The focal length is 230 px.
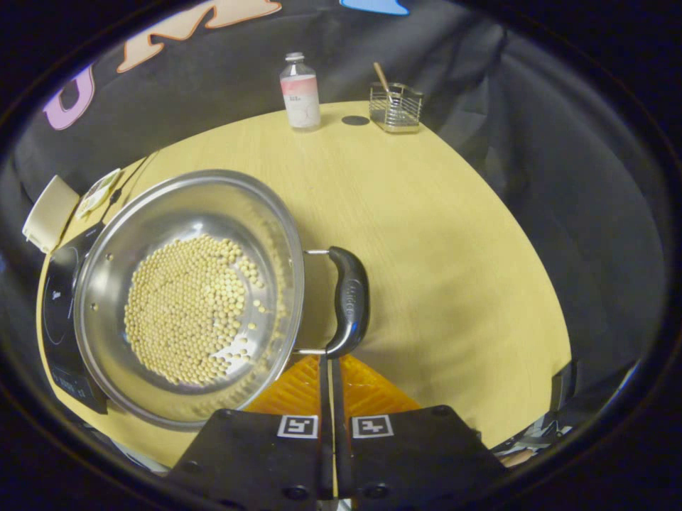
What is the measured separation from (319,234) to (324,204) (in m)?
0.053

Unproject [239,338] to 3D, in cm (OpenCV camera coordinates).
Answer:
(-9.9, 9.2, 19.4)

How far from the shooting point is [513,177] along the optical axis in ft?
1.835

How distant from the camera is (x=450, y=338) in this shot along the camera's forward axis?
19.4 cm

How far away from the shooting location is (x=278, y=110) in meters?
0.470

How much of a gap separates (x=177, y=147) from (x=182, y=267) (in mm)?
437

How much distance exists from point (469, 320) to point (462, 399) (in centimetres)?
9.5

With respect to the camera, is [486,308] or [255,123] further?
[255,123]

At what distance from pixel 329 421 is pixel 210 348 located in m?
0.176

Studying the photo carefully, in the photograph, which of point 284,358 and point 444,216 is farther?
point 444,216

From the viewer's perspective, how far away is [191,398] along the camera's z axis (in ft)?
0.481

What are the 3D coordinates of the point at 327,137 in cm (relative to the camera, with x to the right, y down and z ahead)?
(-2.1, -25.1, 37.4)

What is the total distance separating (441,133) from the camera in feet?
2.015

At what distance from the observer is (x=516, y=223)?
0.270 metres

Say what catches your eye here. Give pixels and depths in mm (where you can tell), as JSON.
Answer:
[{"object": "white toaster", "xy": [49, 213]}, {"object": "small divided dish", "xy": [99, 191]}, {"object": "black induction cooktop", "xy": [55, 313]}, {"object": "small bottle", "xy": [300, 92], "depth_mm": 298}, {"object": "wire holder", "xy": [396, 108]}, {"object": "yellow tabletop", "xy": [442, 234], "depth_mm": 258}]

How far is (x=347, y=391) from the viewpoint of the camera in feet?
0.301

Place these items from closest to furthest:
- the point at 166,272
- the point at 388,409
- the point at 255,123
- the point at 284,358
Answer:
the point at 388,409 < the point at 284,358 < the point at 166,272 < the point at 255,123

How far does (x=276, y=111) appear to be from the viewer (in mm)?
471
